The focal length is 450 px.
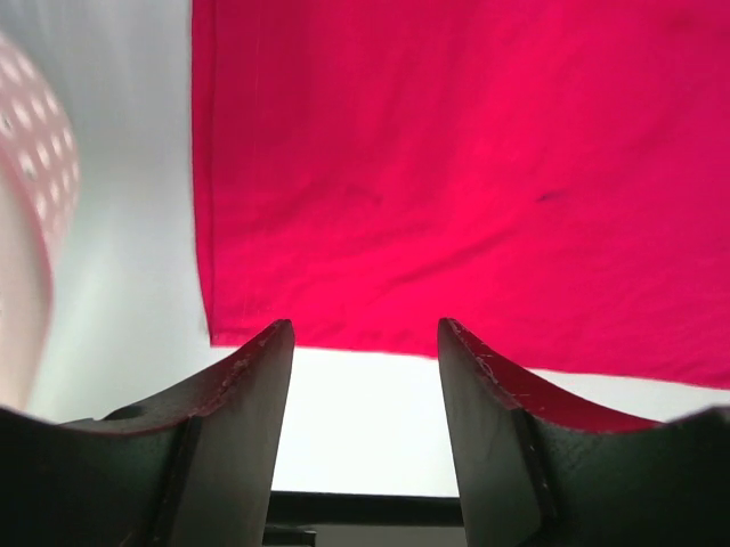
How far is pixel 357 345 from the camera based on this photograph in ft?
0.769

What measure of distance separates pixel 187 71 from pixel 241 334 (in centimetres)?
12.3

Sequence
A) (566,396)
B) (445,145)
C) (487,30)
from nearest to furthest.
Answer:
(566,396)
(487,30)
(445,145)

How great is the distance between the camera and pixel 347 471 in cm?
28.7

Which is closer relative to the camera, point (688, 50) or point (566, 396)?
point (566, 396)

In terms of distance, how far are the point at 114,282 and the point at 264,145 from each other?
0.098 metres

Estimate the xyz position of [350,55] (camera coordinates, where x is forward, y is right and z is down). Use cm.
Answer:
(16.4, -0.6, -8.1)

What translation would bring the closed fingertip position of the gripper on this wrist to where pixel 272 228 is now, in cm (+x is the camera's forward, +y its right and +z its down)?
(4.7, -4.0, -3.7)

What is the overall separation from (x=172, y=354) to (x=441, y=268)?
5.76 inches

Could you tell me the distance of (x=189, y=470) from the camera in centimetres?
6.5

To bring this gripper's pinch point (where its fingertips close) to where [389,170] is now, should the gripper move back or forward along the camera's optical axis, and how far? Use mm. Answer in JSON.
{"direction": "forward", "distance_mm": 39}

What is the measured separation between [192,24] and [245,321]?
0.426 ft

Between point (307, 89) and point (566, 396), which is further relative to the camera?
point (307, 89)

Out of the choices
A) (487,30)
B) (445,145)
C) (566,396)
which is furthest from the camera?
(445,145)

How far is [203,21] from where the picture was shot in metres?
0.153

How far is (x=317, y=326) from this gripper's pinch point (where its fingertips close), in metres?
0.079

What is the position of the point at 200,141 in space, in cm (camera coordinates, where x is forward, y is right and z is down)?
(17.5, -6.6, -5.2)

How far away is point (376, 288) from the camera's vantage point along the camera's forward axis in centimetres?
21.7

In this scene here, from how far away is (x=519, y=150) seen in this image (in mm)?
189

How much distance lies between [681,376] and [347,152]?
0.842 feet

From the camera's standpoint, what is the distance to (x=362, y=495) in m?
0.307

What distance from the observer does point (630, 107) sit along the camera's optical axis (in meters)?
0.182

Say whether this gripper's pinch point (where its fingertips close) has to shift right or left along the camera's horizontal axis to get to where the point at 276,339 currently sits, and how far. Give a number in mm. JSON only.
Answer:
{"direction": "left", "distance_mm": 24}

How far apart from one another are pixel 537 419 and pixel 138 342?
213mm

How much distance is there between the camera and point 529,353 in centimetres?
25.1

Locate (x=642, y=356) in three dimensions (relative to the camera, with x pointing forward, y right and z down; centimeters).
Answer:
(26.2, 16.7, 5.0)

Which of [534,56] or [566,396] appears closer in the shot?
[566,396]
